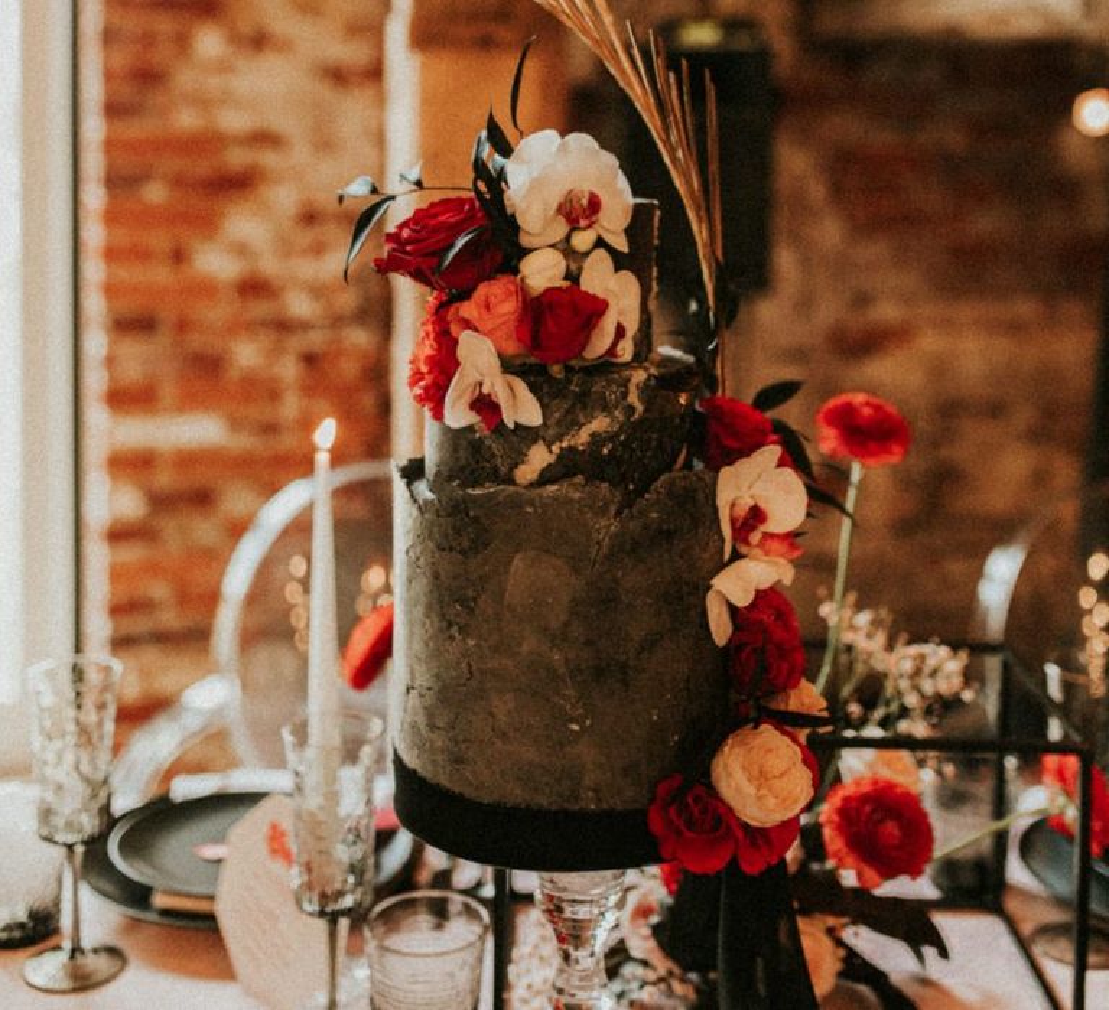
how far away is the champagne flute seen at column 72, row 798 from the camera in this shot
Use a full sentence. The range from the camera to the champagne flute seen at column 72, row 798 is 149 centimetres.
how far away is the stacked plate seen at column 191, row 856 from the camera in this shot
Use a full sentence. The range from the camera to the stacked plate seen at column 191, row 856 is 163 centimetres.
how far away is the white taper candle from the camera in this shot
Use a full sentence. The range from the camera to the white taper candle is 139 centimetres.
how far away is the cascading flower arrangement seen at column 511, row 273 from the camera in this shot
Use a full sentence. The range from the camera to the cascading flower arrangement seen at column 511, row 273 is 127 centimetres.
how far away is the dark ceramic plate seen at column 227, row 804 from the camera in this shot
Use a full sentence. The range from the camera to the dark ceramic plate seen at column 227, row 804 is 173 centimetres.
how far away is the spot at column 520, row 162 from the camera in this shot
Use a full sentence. The range from the camera to the spot at column 520, row 162 is 125 centimetres.
